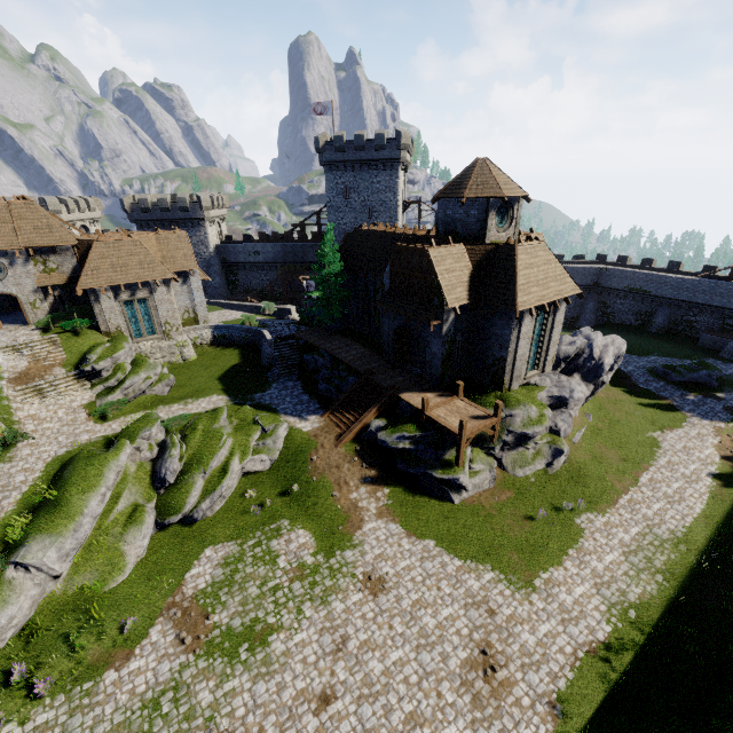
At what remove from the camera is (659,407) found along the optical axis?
3002cm

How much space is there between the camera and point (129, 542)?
18062 mm

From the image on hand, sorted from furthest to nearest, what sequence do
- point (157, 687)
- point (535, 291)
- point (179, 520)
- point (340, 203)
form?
point (340, 203) → point (535, 291) → point (179, 520) → point (157, 687)

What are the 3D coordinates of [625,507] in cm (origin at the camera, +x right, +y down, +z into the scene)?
(1459, 795, 2061)

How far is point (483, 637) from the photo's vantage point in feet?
48.4

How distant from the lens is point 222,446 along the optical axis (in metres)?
22.1

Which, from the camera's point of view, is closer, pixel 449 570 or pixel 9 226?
pixel 449 570

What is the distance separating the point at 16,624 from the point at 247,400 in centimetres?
1636

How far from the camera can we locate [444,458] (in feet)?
70.8

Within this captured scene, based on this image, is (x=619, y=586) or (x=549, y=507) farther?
(x=549, y=507)

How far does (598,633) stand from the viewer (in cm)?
1480

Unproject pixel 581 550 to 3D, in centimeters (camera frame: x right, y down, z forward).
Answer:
(1068, 915, 1823)

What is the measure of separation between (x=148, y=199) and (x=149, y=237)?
21507 millimetres

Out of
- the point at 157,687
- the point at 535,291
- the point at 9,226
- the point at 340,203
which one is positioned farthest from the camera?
the point at 340,203

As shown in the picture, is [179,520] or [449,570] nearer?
[449,570]

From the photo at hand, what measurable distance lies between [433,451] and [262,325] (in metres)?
23.6

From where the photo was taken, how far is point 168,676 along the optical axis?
13.8 m

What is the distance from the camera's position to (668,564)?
57.5 ft

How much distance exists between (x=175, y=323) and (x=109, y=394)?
9.65 metres

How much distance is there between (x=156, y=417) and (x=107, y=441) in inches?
135

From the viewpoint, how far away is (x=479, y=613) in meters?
15.6

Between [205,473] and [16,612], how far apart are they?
8.62 metres

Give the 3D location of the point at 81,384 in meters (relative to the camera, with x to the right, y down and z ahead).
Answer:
(-20.64, 1.29, 26.58)
